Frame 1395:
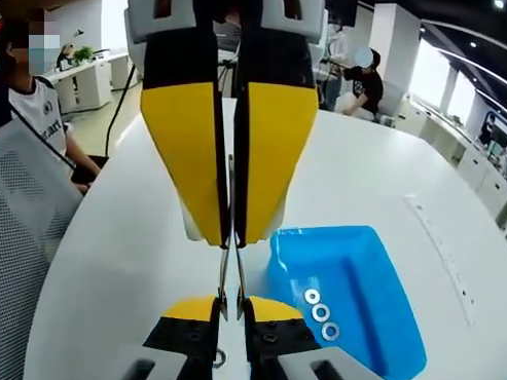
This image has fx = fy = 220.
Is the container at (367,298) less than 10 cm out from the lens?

No

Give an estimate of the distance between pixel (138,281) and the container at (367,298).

24.0 cm

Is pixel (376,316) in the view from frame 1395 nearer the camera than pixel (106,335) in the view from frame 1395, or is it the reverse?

Pixel (106,335) in the view from frame 1395

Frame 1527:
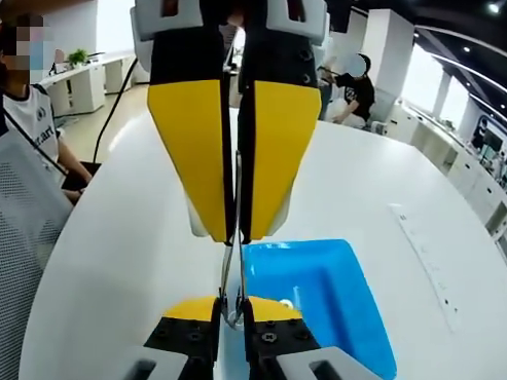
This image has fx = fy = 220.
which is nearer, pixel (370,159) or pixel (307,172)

Pixel (307,172)

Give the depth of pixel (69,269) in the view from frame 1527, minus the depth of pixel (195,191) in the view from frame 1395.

11.9 cm

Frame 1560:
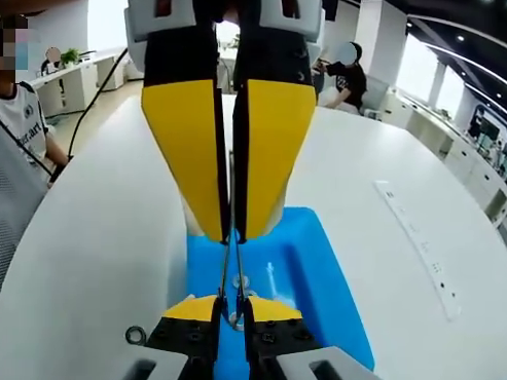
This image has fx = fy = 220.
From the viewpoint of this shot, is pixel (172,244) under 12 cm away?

No

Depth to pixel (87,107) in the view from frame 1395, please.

240.3 cm

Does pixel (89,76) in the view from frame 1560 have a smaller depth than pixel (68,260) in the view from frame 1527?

No

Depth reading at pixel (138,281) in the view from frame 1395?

17.8 cm

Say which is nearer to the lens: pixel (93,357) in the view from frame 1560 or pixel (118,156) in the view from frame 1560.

Pixel (93,357) in the view from frame 1560

